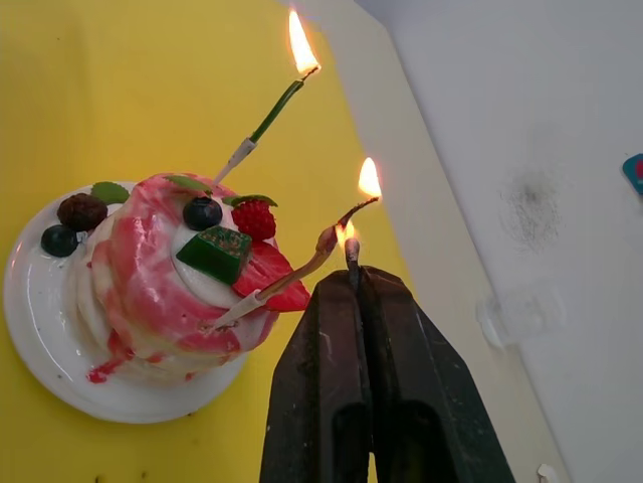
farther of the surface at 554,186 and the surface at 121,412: The surface at 554,186
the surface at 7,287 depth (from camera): 16 centimeters
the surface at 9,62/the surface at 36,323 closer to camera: The surface at 36,323
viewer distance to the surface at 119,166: 23 centimeters
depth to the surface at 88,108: 23 centimeters
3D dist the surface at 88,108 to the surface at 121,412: 17 centimeters
